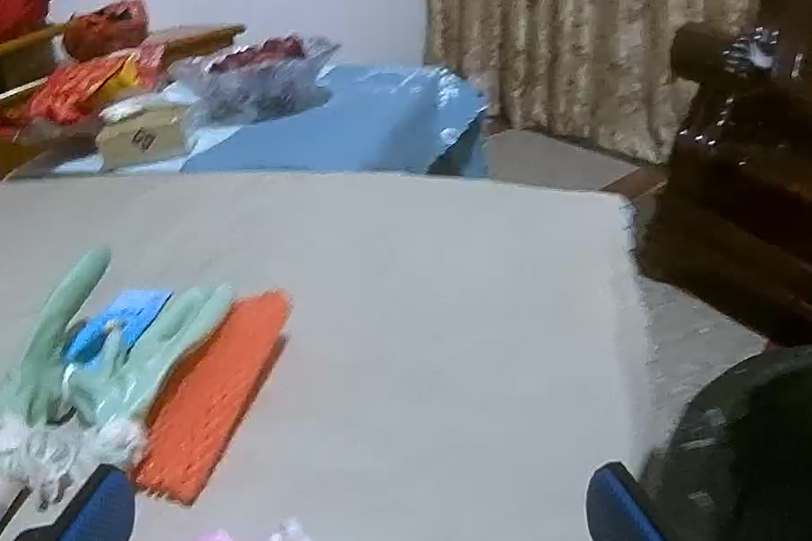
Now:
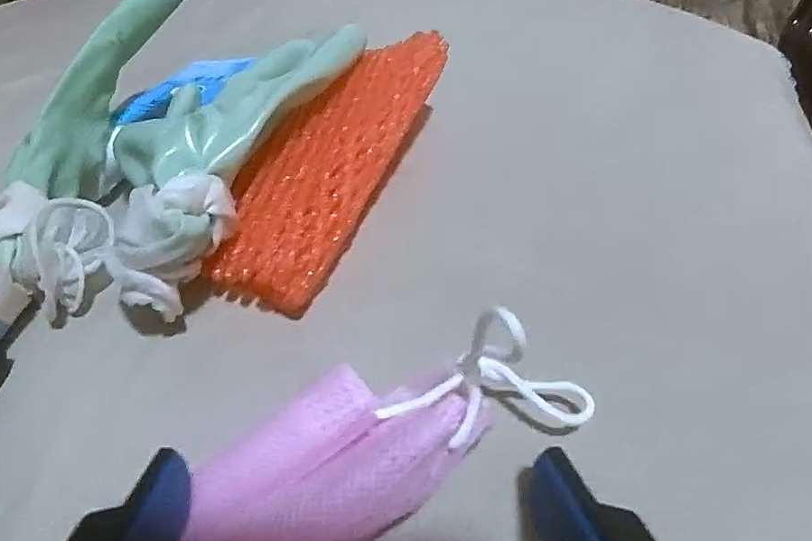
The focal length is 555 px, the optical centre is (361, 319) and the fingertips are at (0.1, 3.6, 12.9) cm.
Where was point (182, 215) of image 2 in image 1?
[114, 450]
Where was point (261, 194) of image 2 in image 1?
[165, 424]
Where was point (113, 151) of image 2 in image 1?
[67, 387]
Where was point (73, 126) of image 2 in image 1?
[40, 373]
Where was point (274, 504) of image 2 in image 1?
out of view
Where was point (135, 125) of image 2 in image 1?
[81, 366]
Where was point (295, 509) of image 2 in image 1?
out of view
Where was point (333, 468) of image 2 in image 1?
out of view
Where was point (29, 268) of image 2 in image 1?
[21, 473]
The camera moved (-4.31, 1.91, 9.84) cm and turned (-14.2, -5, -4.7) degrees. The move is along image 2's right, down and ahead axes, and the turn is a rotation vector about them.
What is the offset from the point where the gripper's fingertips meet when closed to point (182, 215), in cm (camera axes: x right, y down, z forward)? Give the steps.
In image 1: (114, 450)
Lens distortion: too large to triangulate
Estimated depth ≈ 13.9 cm
Right of the camera ≈ -4.7 cm
Down from the camera ≈ -2.7 cm
From the fingertips = (right, down, depth) - fingertips = (-4.7, -2.7, 13.9) - (0.1, 3.6, 12.9) = (-4.8, -6.3, 1.0) cm
Between the fingers? no
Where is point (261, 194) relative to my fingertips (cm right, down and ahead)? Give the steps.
In image 1: (165, 424)
Lens distortion: too large to triangulate
Estimated depth ≈ 17.3 cm
Right of the camera = (x - centre x) × depth / focal length = (261 - 361) × 17.3 / 555 = -3.1 cm
Down from the camera = (y - centre y) × depth / focal length = (194 - 319) × 17.3 / 555 = -3.9 cm
From the fingertips = (right, down, depth) - fingertips = (-3.1, -3.9, 17.3) - (0.1, 3.6, 12.9) = (-3.2, -7.5, 4.4) cm
Between the fingers? no
